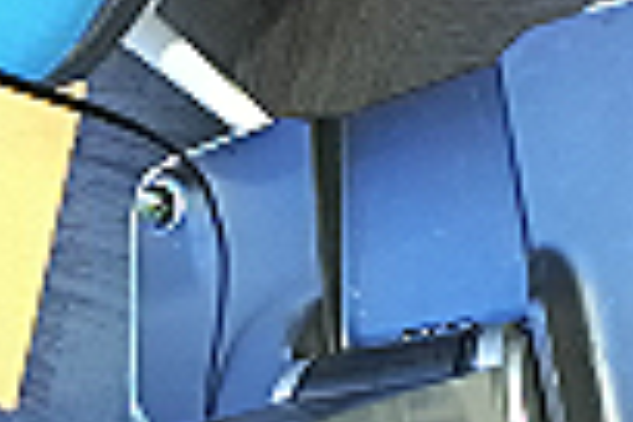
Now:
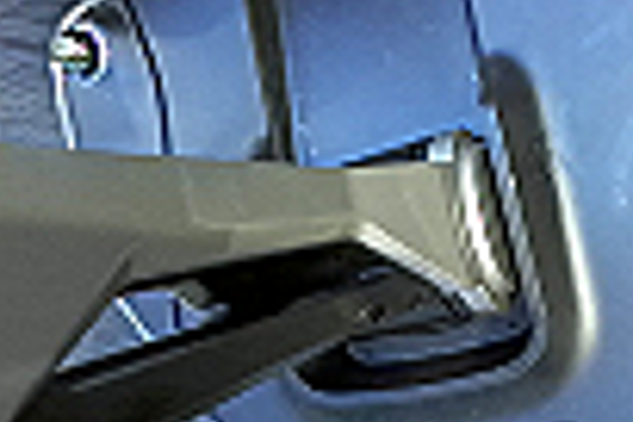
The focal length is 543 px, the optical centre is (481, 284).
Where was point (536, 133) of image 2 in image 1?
[580, 326]
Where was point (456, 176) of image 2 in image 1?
[504, 378]
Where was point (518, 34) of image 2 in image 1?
[566, 231]
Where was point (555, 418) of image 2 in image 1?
out of view
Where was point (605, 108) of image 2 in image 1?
out of view
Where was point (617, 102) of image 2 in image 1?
out of view
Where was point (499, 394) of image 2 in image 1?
out of view
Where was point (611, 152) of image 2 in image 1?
out of view
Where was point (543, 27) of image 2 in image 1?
[590, 228]
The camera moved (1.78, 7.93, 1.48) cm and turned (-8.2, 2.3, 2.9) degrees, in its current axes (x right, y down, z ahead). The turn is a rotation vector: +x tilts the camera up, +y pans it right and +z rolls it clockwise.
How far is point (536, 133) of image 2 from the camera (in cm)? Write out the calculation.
Same point in image 1: (580, 326)
Lens distortion: small
Without the rotation = (580, 326) rotated by (8.2, -2.3, -2.9) degrees = (558, 244)
Disparity in y = 244 - 133 = 111 px
Pixels from centre = 244 - 284 = -40 px
Depth = (focal length × move down - pixels from centre × move ahead) / disparity = (543 × 7.93 - (-40) × 1.48) / 111 = (4305.99 - (-59.2)) / 111 = 4365.19 / 111 = 39.3 cm
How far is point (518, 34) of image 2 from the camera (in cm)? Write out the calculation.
Same point in image 1: (566, 231)
Lens distortion: small
Without the rotation = (566, 231) rotated by (8.2, -2.3, -2.9) degrees = (541, 148)
Disparity in y = 148 - 34 = 114 px
Pixels from centre = 148 - 284 = -136 px
Depth = (focal length × move down - pixels from centre × move ahead) / disparity = (543 × 7.93 - (-136) × 1.48) / 114 = (4305.99 - (-201.28)) / 114 = 4507.27 / 114 = 39.5 cm
